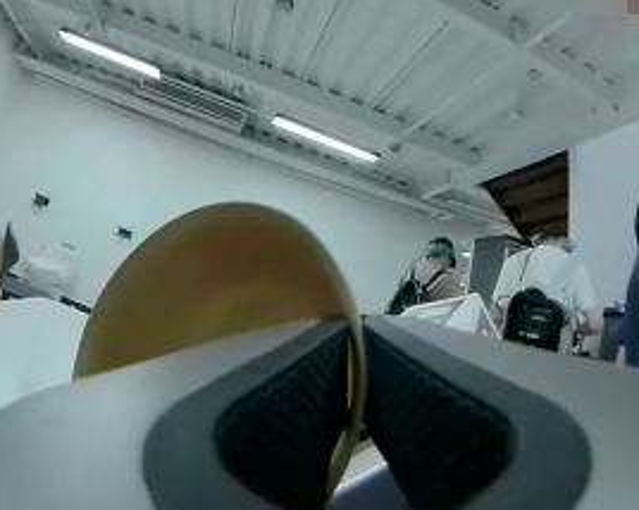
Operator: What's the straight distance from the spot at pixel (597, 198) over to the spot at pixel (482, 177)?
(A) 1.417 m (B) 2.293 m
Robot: A
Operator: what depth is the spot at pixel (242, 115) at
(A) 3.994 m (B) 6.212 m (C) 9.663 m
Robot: A
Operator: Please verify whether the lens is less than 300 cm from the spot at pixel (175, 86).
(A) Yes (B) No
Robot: B
